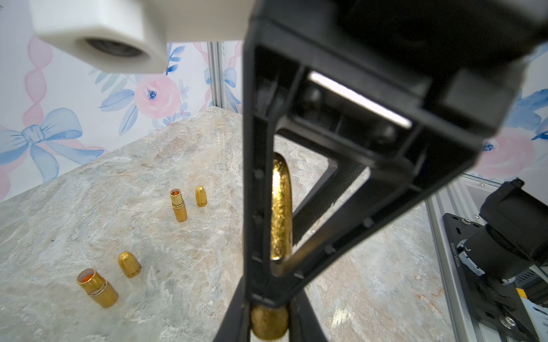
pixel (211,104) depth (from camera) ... 74.8 cm.
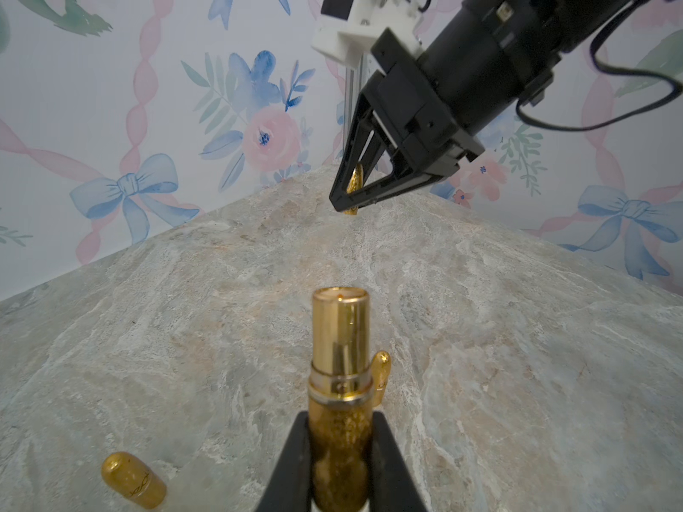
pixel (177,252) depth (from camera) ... 44.2 cm.
